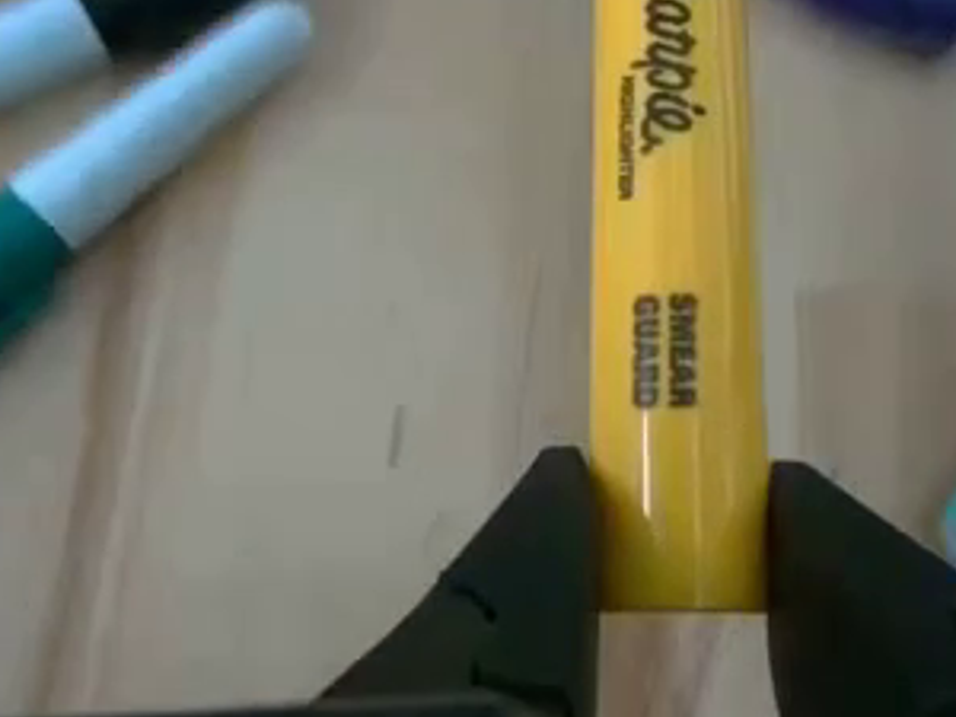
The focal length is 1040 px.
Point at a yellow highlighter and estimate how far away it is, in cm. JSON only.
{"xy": [677, 415], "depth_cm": 9.4}
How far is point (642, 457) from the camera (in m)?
0.094
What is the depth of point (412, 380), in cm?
14.7
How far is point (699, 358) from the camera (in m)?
0.096
